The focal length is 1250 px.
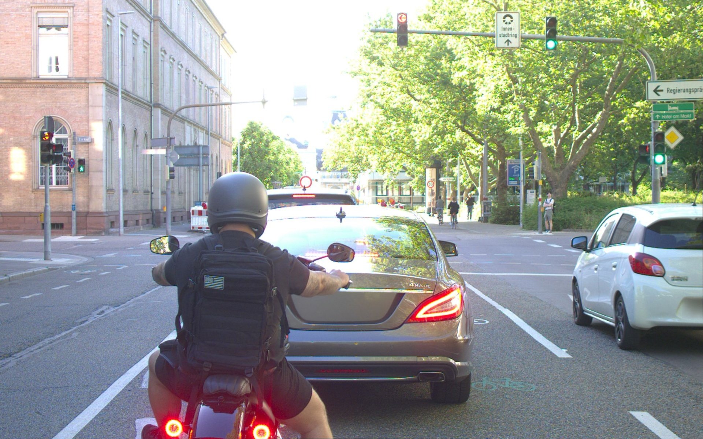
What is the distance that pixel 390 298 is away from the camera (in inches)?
319

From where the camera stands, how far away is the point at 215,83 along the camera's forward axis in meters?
80.0

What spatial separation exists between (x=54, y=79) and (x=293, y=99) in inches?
384

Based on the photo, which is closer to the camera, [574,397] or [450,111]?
[574,397]

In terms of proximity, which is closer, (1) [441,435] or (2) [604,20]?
(1) [441,435]

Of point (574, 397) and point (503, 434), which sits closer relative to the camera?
point (503, 434)

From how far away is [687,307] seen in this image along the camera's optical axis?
1157cm

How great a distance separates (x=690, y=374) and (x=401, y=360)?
4201mm

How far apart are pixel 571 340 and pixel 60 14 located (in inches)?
1526

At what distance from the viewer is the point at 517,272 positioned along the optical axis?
82.7 ft

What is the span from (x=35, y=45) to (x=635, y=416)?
42.7 m

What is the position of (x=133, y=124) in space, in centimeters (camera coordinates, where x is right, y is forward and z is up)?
(-842, 4886, 350)

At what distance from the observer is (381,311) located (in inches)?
320

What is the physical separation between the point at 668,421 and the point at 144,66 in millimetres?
49355

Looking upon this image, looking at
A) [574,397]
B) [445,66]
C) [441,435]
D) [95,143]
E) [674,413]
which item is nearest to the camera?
[441,435]

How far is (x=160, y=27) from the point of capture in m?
60.2

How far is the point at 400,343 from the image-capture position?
8.03 metres

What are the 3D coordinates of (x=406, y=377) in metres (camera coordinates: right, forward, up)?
(0.37, 8.11, -1.04)

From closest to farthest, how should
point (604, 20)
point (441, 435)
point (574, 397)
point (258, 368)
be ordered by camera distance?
1. point (258, 368)
2. point (441, 435)
3. point (574, 397)
4. point (604, 20)

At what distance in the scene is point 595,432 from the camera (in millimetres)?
8253

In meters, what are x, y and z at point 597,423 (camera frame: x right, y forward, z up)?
(1.68, 8.48, -1.40)

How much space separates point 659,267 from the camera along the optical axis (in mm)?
11688

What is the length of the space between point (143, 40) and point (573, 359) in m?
45.6
